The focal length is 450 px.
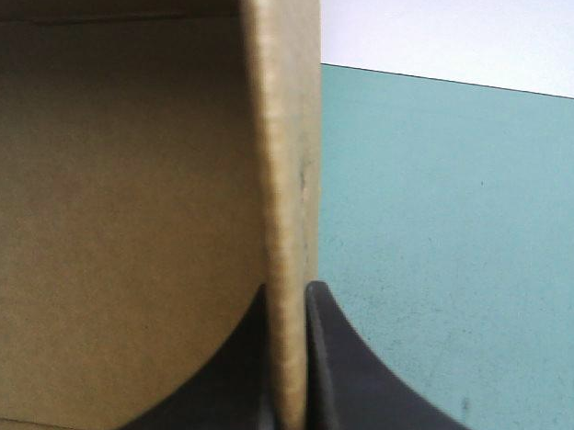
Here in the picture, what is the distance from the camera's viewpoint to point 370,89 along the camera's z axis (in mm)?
548

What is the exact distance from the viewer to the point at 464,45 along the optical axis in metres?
0.55

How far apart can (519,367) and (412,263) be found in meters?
0.12

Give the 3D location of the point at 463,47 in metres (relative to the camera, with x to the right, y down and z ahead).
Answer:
(0.216, -0.206, 0.552)

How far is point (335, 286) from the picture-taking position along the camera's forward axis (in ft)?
1.41

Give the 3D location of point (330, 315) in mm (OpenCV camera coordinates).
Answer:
(9, 22, 100)

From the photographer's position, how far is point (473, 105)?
52.9cm

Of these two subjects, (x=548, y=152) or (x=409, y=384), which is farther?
(x=548, y=152)

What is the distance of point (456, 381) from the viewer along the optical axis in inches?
15.17

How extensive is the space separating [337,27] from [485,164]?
0.26 metres

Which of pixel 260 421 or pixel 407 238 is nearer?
pixel 260 421

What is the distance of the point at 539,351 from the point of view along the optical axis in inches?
15.49

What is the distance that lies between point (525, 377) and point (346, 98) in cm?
34.1

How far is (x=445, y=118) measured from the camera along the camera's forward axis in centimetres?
52.1

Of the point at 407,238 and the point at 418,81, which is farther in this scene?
the point at 418,81

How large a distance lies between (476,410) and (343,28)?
45.2 cm

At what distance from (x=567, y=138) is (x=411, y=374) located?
31.7 centimetres

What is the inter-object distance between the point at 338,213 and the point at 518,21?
331mm

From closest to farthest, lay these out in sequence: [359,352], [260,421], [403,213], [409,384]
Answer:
[260,421]
[359,352]
[409,384]
[403,213]

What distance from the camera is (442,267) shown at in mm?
433

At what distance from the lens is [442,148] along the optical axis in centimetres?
50.1

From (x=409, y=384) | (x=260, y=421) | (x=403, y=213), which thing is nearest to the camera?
(x=260, y=421)

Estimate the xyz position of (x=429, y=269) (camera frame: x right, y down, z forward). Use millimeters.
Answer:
(134, 52, 433)
